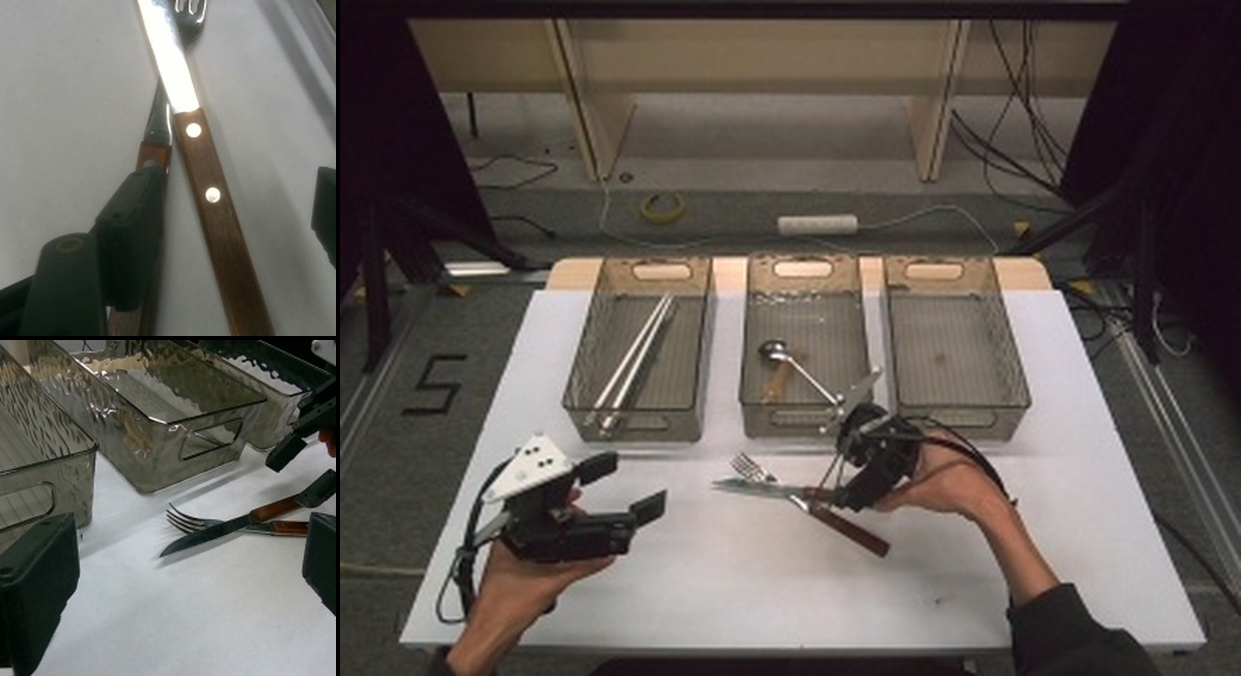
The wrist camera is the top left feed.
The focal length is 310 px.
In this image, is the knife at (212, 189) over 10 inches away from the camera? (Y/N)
N
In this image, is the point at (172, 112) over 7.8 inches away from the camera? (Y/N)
N
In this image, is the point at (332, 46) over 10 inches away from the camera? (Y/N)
N
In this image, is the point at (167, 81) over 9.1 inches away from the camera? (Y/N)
N
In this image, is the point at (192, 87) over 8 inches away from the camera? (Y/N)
N
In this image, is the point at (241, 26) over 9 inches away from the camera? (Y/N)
N
